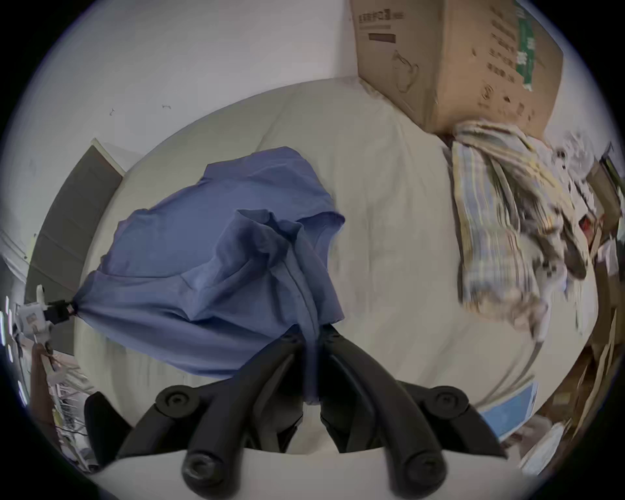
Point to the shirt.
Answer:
[209, 263]

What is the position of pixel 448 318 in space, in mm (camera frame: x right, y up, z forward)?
(151, -76, 161)

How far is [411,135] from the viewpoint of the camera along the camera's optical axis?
0.299 metres

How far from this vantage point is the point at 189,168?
397mm

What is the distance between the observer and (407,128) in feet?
1.027

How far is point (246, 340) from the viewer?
19.2 centimetres

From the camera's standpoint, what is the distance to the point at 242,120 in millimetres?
466

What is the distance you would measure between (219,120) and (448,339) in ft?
2.821

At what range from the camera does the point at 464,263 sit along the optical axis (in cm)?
17.6

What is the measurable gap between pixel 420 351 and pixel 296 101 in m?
0.679

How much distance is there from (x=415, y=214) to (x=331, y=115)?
33.8 cm

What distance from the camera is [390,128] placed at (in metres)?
0.319

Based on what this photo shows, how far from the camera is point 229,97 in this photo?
610 mm

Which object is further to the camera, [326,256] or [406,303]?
[326,256]

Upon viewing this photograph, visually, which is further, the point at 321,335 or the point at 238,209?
the point at 238,209

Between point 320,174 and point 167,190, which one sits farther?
point 167,190

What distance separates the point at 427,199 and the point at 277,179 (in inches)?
9.45

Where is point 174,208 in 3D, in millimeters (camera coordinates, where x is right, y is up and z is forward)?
(-298, 92, 323)
